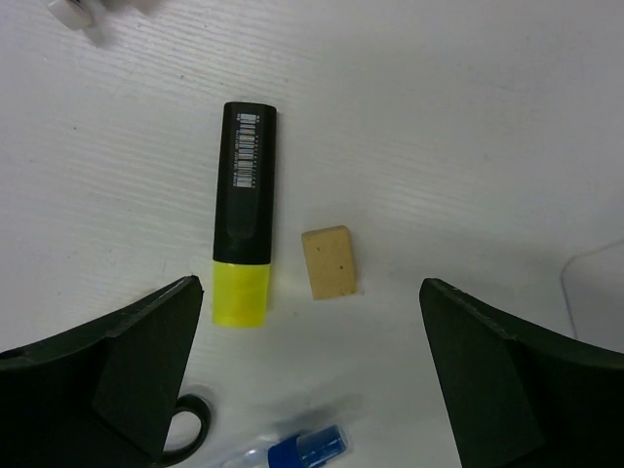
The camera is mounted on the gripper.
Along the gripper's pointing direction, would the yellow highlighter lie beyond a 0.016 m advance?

Yes

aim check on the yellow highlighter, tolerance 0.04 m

Yes

